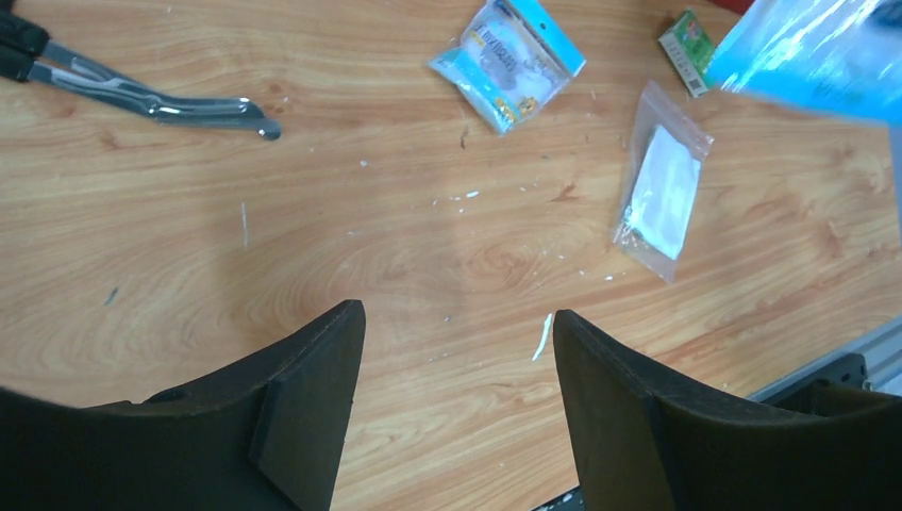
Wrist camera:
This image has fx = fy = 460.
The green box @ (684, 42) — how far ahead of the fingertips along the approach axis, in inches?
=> roughly 11.1 in
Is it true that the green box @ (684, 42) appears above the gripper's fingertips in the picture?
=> yes
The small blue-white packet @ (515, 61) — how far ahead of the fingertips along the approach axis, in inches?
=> roughly 7.8 in
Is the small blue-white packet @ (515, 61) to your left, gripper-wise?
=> no
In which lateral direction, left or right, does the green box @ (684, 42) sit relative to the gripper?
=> right
